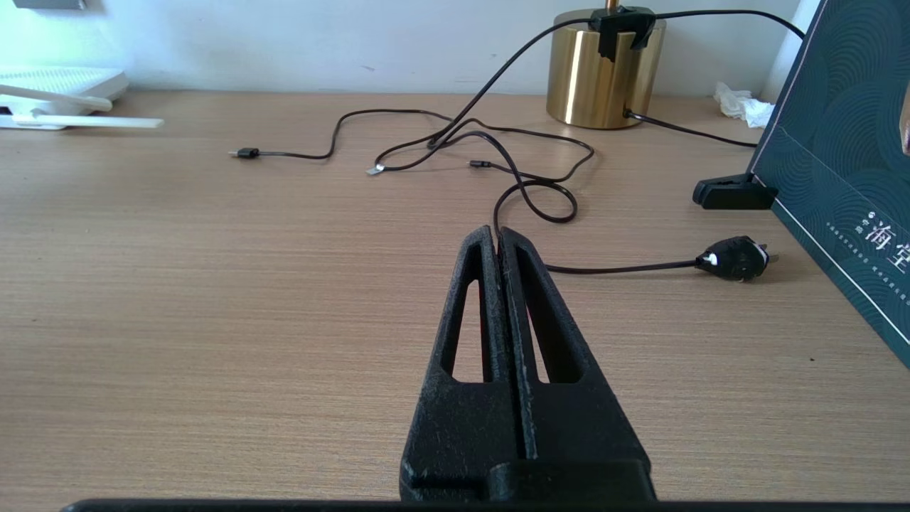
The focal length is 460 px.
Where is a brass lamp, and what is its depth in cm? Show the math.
Pixel: (604, 67)
Edges: (548, 69), (653, 78)
Size in pixels = √((653 - 548)² + (78 - 69)²) = 105 px
True size ≈ 12.0 cm
Distance from the camera = focal length · true size / size in pixels = 460 · 12.0 / 105 = 52.6 cm
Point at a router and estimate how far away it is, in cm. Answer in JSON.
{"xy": [64, 77], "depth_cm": 59.9}
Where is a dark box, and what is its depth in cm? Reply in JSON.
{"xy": [839, 178], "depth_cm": 34.4}
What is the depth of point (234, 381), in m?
0.28
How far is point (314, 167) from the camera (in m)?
0.48
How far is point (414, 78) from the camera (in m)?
0.64
